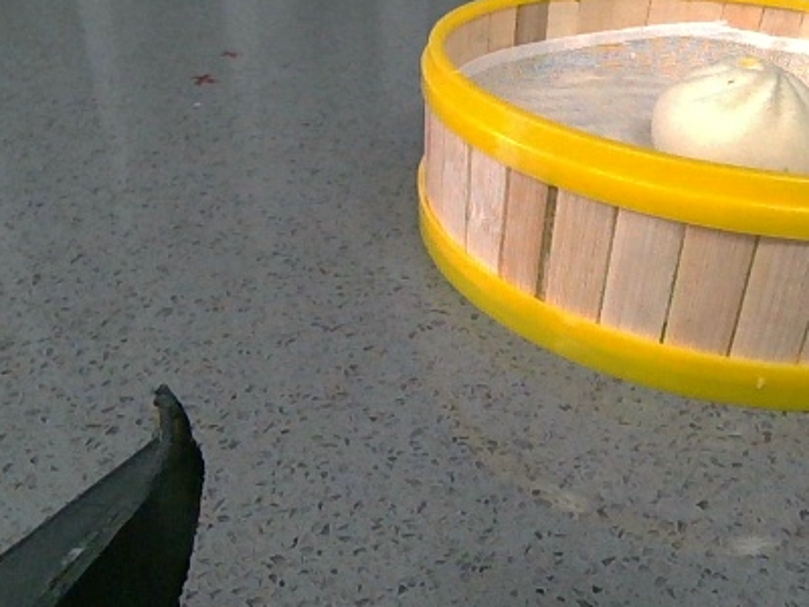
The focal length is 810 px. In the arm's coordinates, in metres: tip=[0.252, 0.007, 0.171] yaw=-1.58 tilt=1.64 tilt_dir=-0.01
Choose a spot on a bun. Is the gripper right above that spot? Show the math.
Bun: pixel (739, 114)
Going straight down, the gripper lands: below the picture
Offset right in the picture ≈ 0.084 m
Offset up in the picture ≈ 0.182 m
Picture right, in the arm's axes = (cos(yaw), sin(yaw)) = (cos(-1.58), sin(-1.58)) = (-0.009, -1.000)
Picture up, in the arm's axes = (-sin(yaw), cos(yaw)) = (1.000, -0.009)
Move = offset right × picture right + offset up × picture up = 0.084 × (-0.009, -1.000) + 0.182 × (1.000, -0.009) = (0.181, -0.086) m
Goal = tip + move = (0.252, 0.007) + (0.181, -0.086) = (0.433, -0.079) m
Distance to move = √(0.181² + (-0.086)²) = 0.200 m
Lined up (within 0.02 m)? 0.200 ≥ 0.02, so no
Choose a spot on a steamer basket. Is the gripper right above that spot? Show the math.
Steamer basket: pixel (704, 286)
Going straight down, the gripper lands: below the picture
Offset right in the picture ≈ 0.055 m
Offset up in the picture ≈ 0.105 m
Picture right, in the arm's axes = (cos(yaw), sin(yaw)) = (cos(-1.58), sin(-1.58)) = (-0.009, -1.000)
Picture up, in the arm's axes = (-sin(yaw), cos(yaw)) = (1.000, -0.009)
Move = offset right × picture right + offset up × picture up = 0.055 × (-0.009, -1.000) + 0.105 × (1.000, -0.009) = (0.105, -0.056) m
Goal = tip + move = (0.252, 0.007) + (0.105, -0.056) = (0.357, -0.049) m
Distance to move = √(0.105² + (-0.056)²) = 0.119 m
Lined up (within 0.02 m)? 0.119 ≥ 0.02, so no
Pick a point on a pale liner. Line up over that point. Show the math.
Pale liner: pixel (581, 94)
Going straight down, the gripper lands: below the picture
Offset right in the picture ≈ 0.046 m
Offset up in the picture ≈ 0.270 m
Picture right, in the arm's axes = (cos(yaw), sin(yaw)) = (cos(-1.58), sin(-1.58)) = (-0.009, -1.000)
Picture up, in the arm's axes = (-sin(yaw), cos(yaw)) = (1.000, -0.009)
Move = offset right × picture right + offset up × picture up = 0.046 × (-0.009, -1.000) + 0.270 × (1.000, -0.009) = (0.270, -0.048) m
Goal = tip + move = (0.252, 0.007) + (0.270, -0.048) = (0.522, -0.041) m
Distance to move = √(0.270² + (-0.048)²) = 0.274 m
Lined up before the move (within 0.02 m)? 0.274 ≥ 0.02, so no
